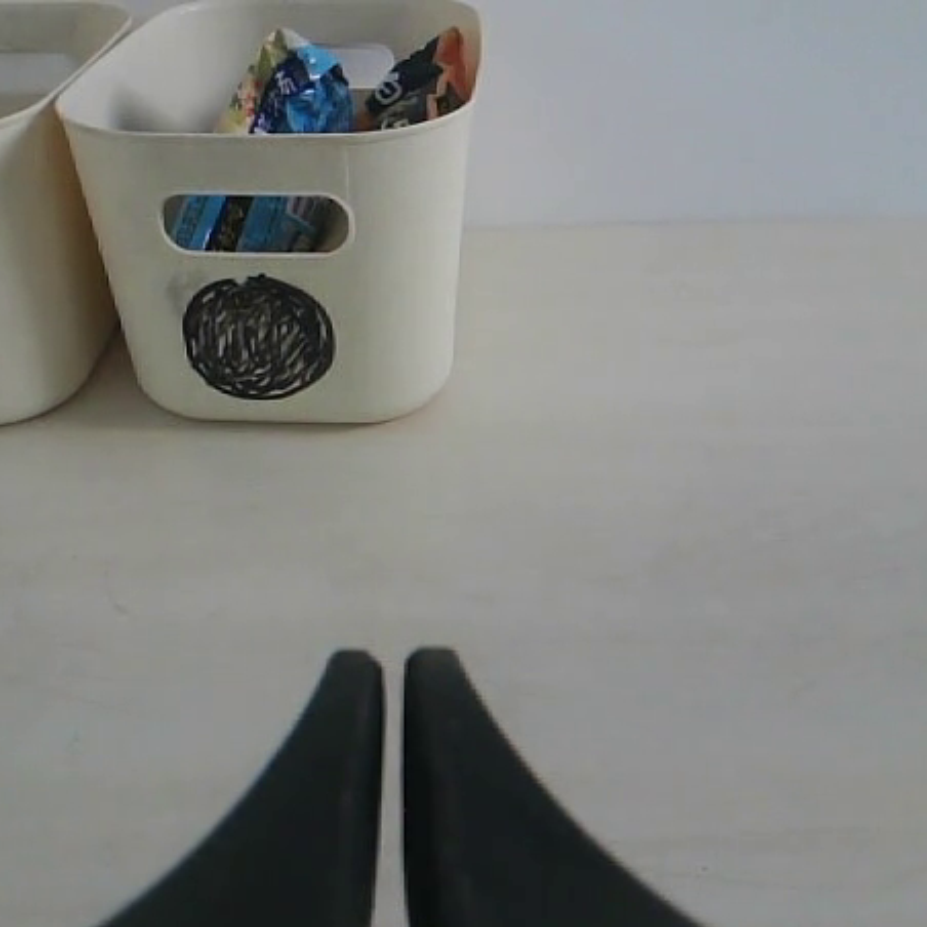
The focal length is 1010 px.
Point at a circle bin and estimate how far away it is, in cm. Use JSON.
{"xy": [390, 308], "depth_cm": 44.0}
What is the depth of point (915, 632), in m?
0.365
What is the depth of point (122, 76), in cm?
49.7
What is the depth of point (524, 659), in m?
0.358
